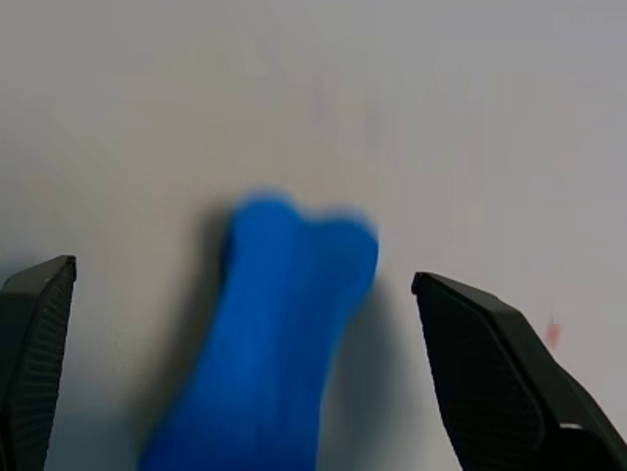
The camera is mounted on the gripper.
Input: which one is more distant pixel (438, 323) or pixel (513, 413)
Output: pixel (438, 323)
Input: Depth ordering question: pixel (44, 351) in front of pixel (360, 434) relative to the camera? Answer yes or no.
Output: Yes.
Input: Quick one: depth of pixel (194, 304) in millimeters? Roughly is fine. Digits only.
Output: 166
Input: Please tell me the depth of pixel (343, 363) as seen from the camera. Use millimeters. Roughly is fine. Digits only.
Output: 171
